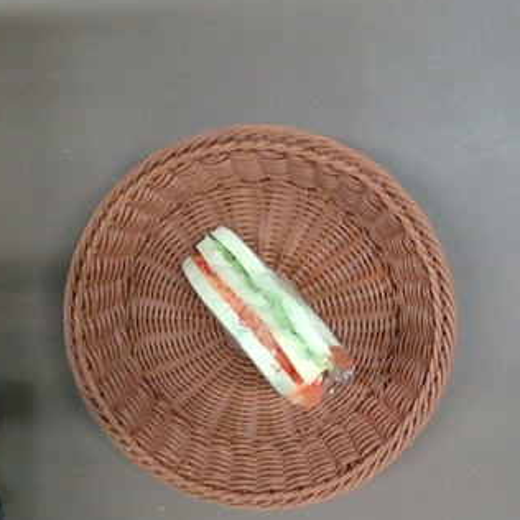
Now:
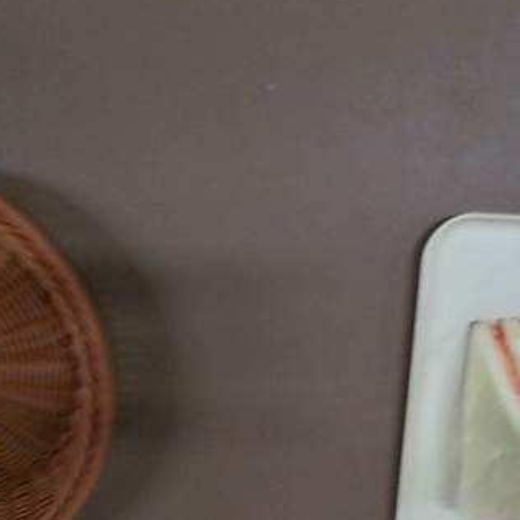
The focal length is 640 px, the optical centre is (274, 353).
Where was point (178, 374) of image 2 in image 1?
[482, 319]
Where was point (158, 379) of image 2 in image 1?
[464, 324]
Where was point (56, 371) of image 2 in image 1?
[380, 319]
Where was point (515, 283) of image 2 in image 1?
out of view
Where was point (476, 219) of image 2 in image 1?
out of view
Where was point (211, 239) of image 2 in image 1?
out of view
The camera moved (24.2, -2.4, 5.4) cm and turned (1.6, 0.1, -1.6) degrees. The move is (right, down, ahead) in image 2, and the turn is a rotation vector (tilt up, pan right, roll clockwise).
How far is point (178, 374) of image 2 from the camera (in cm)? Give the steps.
In image 1: (482, 319)
Lens distortion: small
Corrected for the turn = (482, 319) rotated by (-1.6, -0.1, 1.6) degrees = (481, 343)
Parallax in x = 481 - 178 = 303 px
Pixels from centre = 481 - 274 = 207 px
Depth = (focal length * move right - pixels from centre * move ahead) / parallax = (640 * 24.2 - 207 * 5.4) / 303 = (15488 - 1117.8) / 303 = 14370.2 / 303 = 47.4 cm
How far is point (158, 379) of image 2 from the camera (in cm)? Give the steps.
In image 1: (464, 324)
Lens distortion: small
Corrected for the turn = (464, 324) rotated by (-1.6, -0.1, 1.6) degrees = (463, 347)
Parallax in x = 463 - 158 = 305 px
Pixels from centre = 463 - 274 = 189 px
Depth = (focal length * move right - pixels from centre * move ahead) / parallax = (640 * 24.2 - 189 * 5.4) / 305 = (15488 - 1020.6) / 305 = 14467.4 / 305 = 47.4 cm
